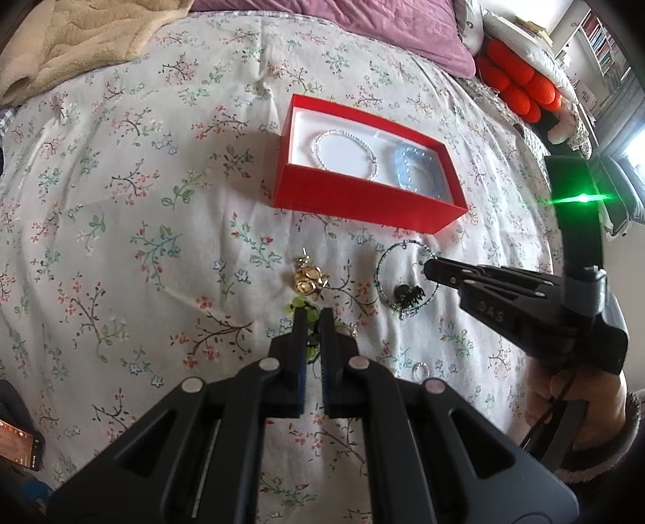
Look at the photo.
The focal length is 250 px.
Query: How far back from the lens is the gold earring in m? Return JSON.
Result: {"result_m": 0.188}
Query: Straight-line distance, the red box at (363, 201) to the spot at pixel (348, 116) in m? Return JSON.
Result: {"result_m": 0.093}
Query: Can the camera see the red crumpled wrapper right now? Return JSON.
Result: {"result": false}
